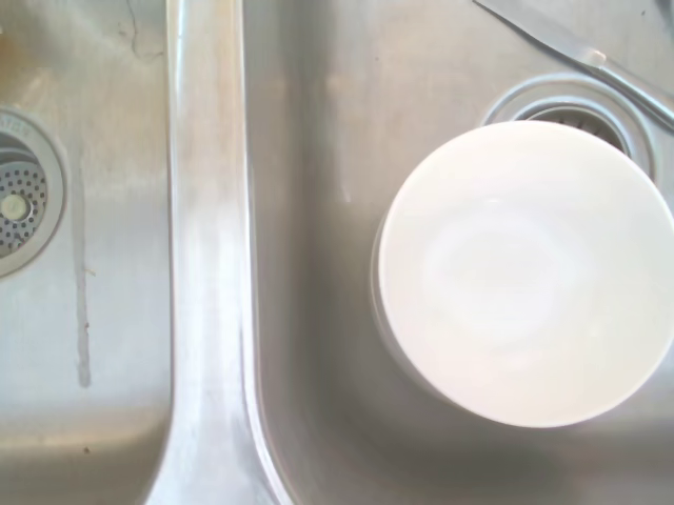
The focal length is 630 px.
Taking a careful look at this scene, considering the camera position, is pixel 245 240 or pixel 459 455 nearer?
pixel 245 240

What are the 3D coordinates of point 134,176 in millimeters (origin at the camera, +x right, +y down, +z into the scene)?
(-140, -53, 419)

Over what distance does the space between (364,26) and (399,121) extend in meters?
0.067

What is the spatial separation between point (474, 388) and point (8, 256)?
1.014ft

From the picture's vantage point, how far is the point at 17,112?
0.425 metres

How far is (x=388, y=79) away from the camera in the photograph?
0.419 metres

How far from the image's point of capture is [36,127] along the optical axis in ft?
1.390

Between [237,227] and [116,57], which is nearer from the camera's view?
[237,227]

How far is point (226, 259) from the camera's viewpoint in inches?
8.85

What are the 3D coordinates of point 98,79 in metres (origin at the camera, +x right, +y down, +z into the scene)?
(-0.165, -0.118, 0.425)

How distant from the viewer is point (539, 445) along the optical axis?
400mm

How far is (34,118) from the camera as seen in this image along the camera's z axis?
42.4 cm

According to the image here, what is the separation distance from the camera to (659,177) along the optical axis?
413 mm

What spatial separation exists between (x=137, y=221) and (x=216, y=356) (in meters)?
0.222

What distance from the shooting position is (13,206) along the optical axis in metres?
0.424

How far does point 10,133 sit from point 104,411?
7.68 inches

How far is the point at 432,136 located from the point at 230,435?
260 millimetres

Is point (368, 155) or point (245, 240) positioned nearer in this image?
point (245, 240)

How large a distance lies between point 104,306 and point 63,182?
0.285 feet

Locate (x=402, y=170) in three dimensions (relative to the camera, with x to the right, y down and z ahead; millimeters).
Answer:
(37, -56, 415)

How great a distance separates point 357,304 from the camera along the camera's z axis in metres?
0.412
